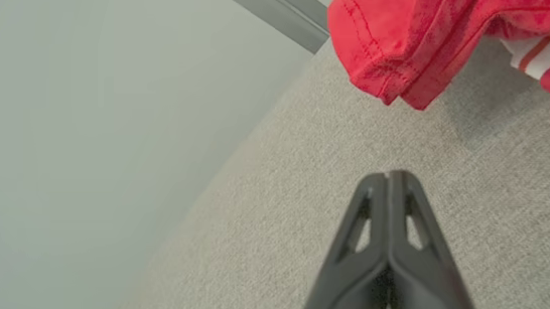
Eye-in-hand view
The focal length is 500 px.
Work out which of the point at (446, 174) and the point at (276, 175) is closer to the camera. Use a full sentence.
Looking at the point at (446, 174) and the point at (276, 175), the camera sits closer to the point at (446, 174).
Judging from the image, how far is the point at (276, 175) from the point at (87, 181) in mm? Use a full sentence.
The actual distance between the point at (276, 175) and the point at (87, 181) is close to 637 mm.
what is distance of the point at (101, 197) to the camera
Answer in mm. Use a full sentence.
The point at (101, 197) lies at roughly 942 mm from the camera.
